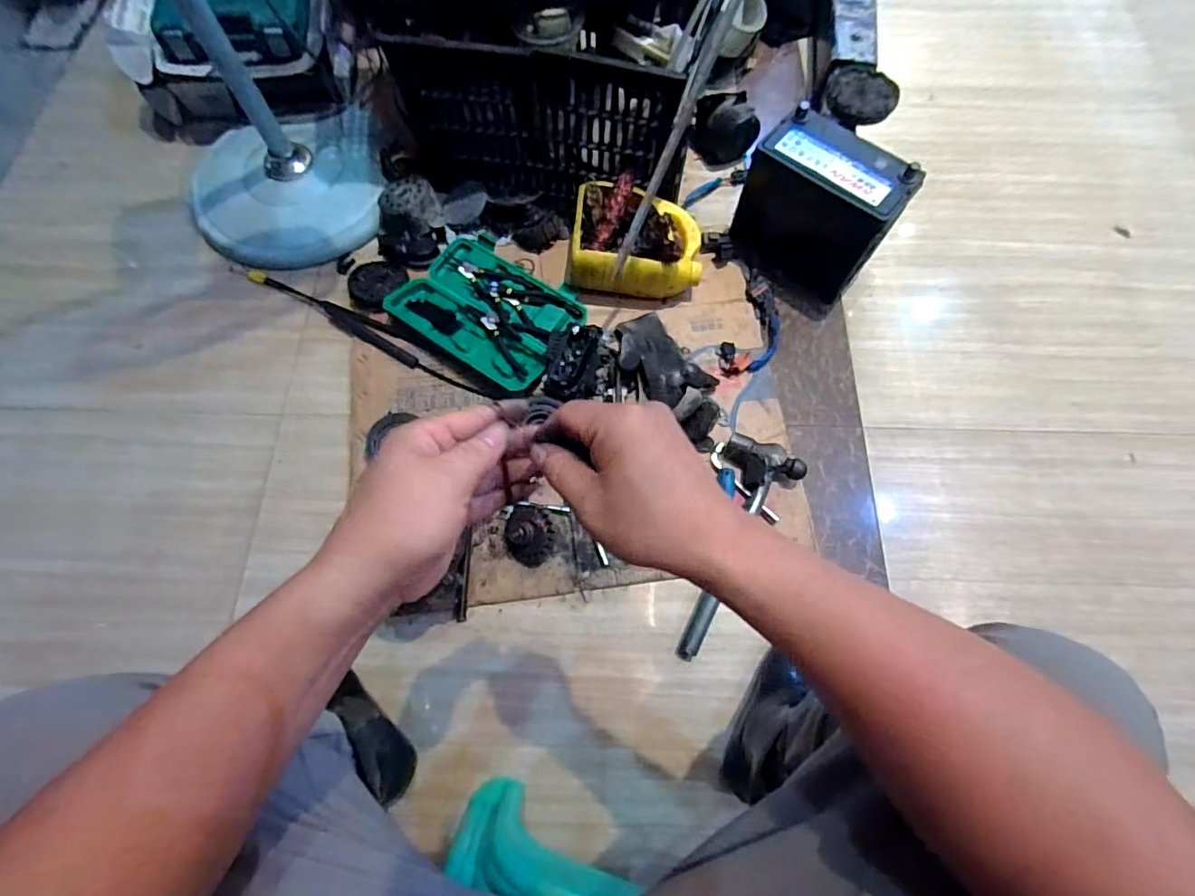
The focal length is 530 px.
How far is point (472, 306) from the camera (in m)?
0.894
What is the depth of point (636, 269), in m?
0.839
